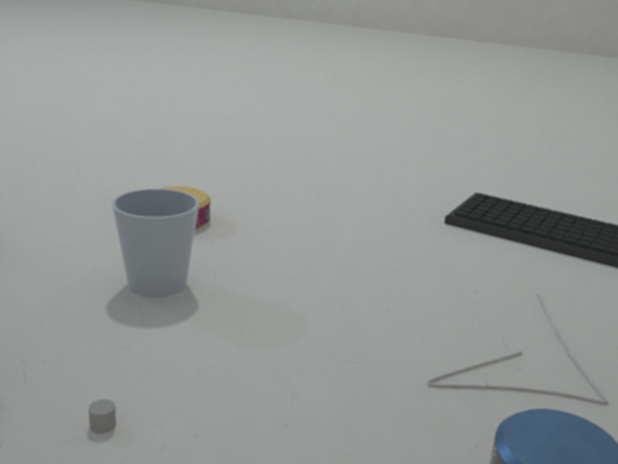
1. Estimate how far from the lens the cup located at (155, 239) is. Give it in centimeters.
72.5 cm
2. Give the depth of the cap located at (102, 416) relative to the camera. Give it in centimeters.
55.0 cm
3. How much larger is the depth of point (449, 74) than that of point (576, 437)? Give it in centimeters.
178.5 cm
4. How far away does point (163, 298) sit from the point where this was shot? Give it in centimeters.
76.1 cm
5. How much is the distance from the cap located at (102, 416) to point (562, 428)? Give it in centimeters.
33.3 cm
6. Which is nearer to us in this shot, point (484, 208) or point (562, 428)?
point (562, 428)
7. Please tell me whether point (343, 214) or point (564, 396) is farther from the camera.
point (343, 214)
8. Distance between the cup located at (155, 239) and point (449, 74) please
Give it in centimeters.
165.1 cm
